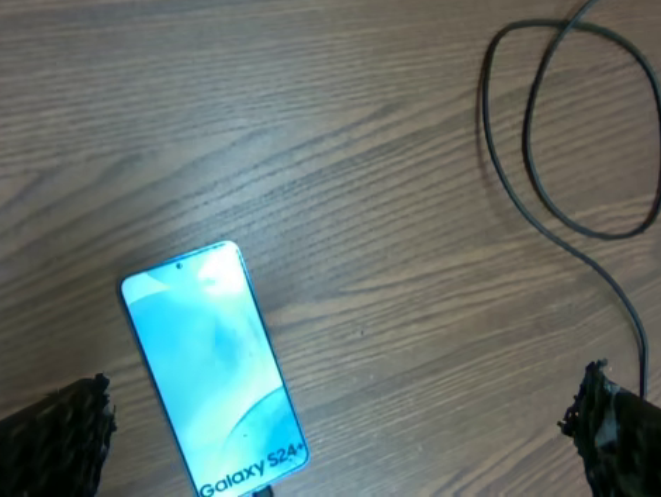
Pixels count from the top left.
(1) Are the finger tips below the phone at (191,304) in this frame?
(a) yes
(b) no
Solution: a
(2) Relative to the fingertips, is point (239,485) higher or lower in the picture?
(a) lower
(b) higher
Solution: a
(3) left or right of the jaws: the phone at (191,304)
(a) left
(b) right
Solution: a
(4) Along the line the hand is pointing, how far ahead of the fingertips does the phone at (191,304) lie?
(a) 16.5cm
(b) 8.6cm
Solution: a
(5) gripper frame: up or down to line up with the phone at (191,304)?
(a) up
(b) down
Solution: b
